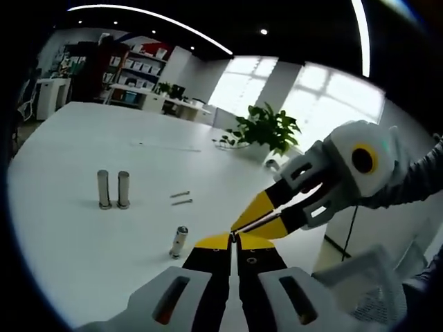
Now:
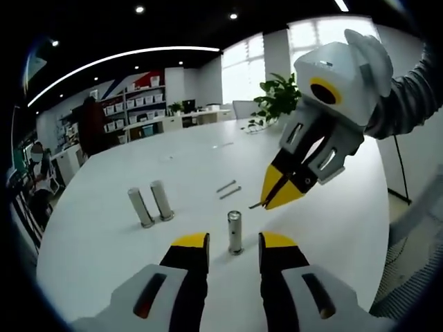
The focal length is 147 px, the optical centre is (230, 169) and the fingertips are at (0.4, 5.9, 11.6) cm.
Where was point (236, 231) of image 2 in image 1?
[180, 242]
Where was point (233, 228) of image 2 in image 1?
[179, 239]
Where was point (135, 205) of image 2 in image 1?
[100, 184]
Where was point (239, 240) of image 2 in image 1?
[180, 248]
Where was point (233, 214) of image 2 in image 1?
[183, 230]
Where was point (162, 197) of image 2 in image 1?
[125, 187]
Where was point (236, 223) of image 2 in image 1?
[182, 237]
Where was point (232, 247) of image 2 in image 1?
[172, 252]
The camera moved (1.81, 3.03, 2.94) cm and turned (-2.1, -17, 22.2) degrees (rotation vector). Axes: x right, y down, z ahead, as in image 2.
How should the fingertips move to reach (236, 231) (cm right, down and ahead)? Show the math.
In image 1: (180, 242)
Lens distortion: too large to triangulate
Estimated depth: about 13.9 cm
Right of the camera: about 0.5 cm
Down from the camera: about 6.3 cm
From the fingertips = (right, down, depth) - fingertips = (0.5, 6.3, 13.9) - (0.4, 5.9, 11.6) = (0.1, 0.4, 2.3) cm
Would the fingertips close on that exact spot? no
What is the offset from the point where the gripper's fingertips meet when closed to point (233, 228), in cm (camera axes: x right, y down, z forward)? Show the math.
In image 1: (179, 239)
Lens distortion: too large to triangulate
Estimated depth: about 13.7 cm
Right of the camera: about 0.3 cm
Down from the camera: about 5.8 cm
From the fingertips = (right, down, depth) - fingertips = (0.3, 5.8, 13.7) - (0.4, 5.9, 11.6) = (-0.1, -0.1, 2.1) cm
Would the fingertips close on that exact spot? no
